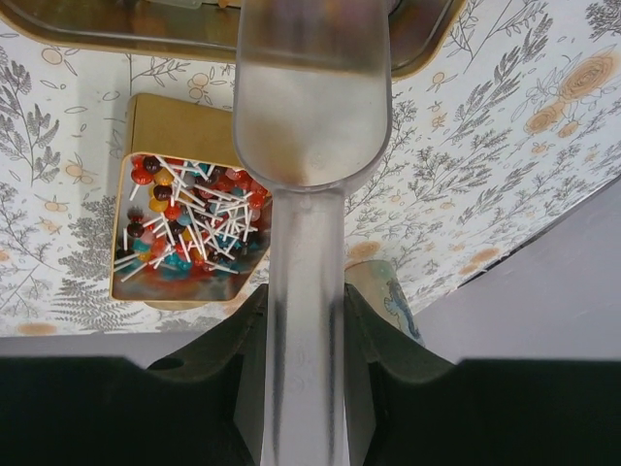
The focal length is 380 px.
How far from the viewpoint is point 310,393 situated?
0.392 ft

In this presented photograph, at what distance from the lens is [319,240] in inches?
4.80

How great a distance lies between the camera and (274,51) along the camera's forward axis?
12.1 cm

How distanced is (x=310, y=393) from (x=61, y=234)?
302mm

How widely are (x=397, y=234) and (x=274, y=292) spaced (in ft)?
1.12

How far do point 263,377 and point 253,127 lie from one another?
76mm

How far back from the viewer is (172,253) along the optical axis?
0.36 m

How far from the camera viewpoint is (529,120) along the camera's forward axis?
0.32 metres

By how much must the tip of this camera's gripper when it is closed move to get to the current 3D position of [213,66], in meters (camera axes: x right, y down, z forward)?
(-0.056, -0.120, 0.076)

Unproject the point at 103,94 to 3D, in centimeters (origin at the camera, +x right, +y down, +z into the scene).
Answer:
(-12.4, -8.5, 22.6)

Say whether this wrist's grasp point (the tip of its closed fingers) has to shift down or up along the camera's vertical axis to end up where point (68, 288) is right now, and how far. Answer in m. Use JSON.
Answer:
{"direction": "down", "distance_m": 0.035}

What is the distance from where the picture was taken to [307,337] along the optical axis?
0.398 ft

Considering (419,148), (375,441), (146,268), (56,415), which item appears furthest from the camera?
(146,268)

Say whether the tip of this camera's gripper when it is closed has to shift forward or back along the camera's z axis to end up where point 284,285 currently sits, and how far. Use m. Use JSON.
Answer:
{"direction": "back", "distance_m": 0.027}

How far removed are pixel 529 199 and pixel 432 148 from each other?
0.18 m

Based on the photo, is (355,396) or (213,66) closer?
(355,396)

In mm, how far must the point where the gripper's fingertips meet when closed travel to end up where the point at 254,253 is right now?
207

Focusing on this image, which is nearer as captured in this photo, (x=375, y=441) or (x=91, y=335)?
(x=375, y=441)

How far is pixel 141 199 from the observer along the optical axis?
1.008ft

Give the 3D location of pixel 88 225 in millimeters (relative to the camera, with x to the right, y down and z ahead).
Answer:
(-189, -10, 322)

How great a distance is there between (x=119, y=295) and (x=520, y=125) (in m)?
0.38

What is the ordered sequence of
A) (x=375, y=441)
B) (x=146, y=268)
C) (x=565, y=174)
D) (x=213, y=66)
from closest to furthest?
1. (x=375, y=441)
2. (x=213, y=66)
3. (x=146, y=268)
4. (x=565, y=174)

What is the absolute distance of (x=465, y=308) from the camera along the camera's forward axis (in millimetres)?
656

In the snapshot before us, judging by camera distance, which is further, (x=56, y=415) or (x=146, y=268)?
(x=146, y=268)

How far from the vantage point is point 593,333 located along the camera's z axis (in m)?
0.48

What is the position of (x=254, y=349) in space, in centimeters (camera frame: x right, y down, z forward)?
(-1.2, 2.4, 8.2)
